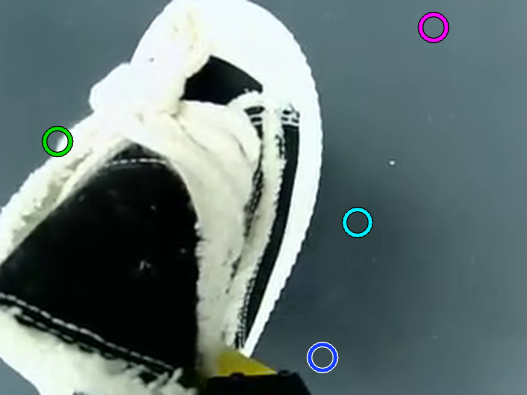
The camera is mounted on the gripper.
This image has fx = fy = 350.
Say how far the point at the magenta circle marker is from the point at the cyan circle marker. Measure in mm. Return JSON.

{"result_mm": 162}

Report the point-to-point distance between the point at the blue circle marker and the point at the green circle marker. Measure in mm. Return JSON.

{"result_mm": 239}

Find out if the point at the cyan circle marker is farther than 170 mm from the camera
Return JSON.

{"result": true}

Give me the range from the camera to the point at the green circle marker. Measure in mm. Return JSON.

{"result_mm": 224}

